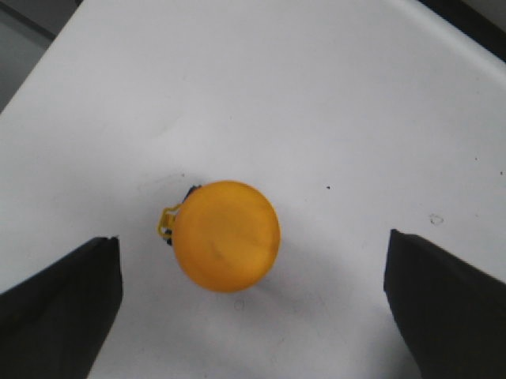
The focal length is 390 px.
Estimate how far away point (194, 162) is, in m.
0.210
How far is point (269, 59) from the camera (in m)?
0.227
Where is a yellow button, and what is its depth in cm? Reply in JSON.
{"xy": [225, 233], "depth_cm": 13.6}
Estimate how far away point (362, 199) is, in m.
0.229
